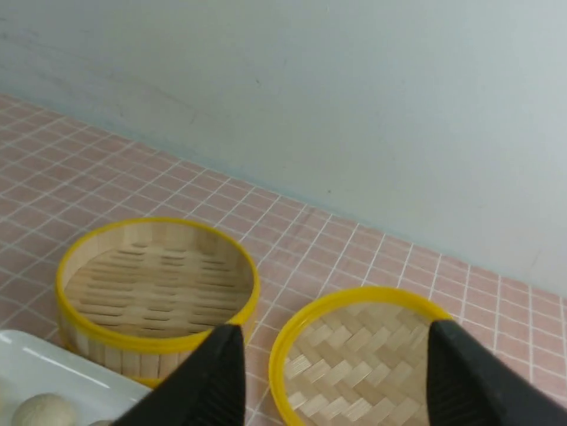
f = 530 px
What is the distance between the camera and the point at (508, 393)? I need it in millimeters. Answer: Roughly 82 mm.
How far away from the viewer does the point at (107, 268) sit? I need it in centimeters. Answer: I'd estimate 67.7 cm.
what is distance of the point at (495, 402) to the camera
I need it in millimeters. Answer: The point at (495, 402) sits about 79 mm away.
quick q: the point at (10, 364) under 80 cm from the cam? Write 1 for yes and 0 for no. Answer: 1
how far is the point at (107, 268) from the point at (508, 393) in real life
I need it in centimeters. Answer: About 64.7 cm apart.
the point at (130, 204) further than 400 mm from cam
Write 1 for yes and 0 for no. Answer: 1
